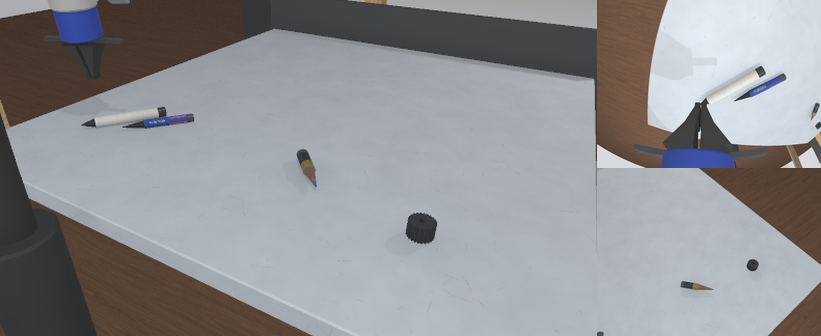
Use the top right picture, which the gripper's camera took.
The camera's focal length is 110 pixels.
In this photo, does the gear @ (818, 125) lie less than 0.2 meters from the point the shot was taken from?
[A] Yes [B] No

B

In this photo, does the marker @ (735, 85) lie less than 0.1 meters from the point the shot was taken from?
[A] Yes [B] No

B

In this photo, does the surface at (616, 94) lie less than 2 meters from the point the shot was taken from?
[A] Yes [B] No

A

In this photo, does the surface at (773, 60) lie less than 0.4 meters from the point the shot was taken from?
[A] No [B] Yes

B

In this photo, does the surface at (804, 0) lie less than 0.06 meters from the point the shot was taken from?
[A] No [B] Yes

A

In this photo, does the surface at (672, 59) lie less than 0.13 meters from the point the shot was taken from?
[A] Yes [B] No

B

